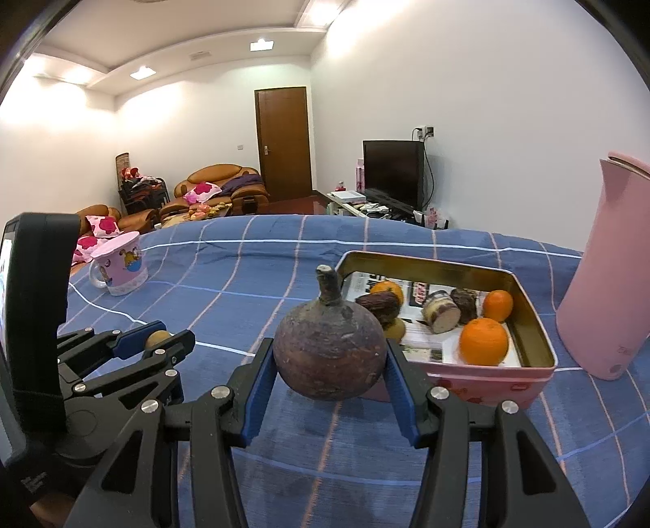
Looking at the spot at column 191, row 296 and the spot at column 287, row 337, what sits nearer the lens is the spot at column 287, row 337.
The camera sees the spot at column 206, row 85 at a depth of 113.8 inches.
Of the two, the spot at column 285, row 223 and the spot at column 250, row 467, the one nearest the camera is the spot at column 250, row 467.
The distance between the camera and the spot at column 285, row 394 comes out to 7.0 inches.
The z-distance from the camera to the spot at column 226, row 335 is 9.4 inches.
